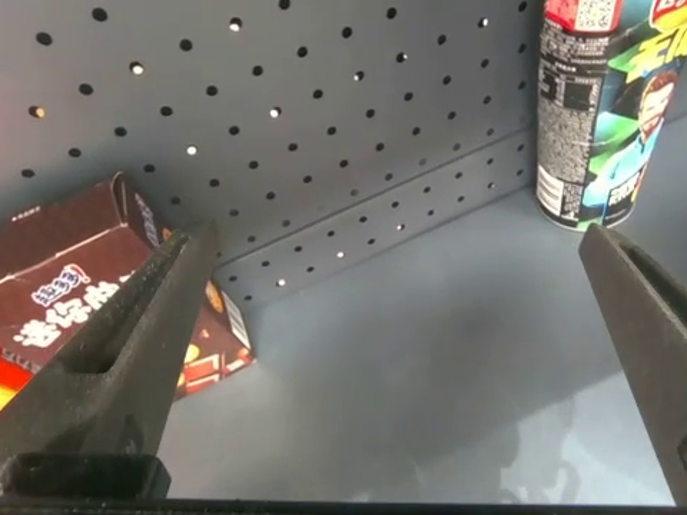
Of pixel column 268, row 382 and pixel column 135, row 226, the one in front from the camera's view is pixel column 135, row 226.
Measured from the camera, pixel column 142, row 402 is 8.6 cm away.
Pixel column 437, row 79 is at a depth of 27.6 cm.
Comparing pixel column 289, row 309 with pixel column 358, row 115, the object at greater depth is pixel column 289, row 309.
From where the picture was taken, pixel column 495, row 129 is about 31.4 cm away.
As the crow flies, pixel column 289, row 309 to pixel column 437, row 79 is 19.0 cm.
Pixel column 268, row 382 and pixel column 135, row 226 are 14.3 cm apart.
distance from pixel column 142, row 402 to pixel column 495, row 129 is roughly 29.0 cm
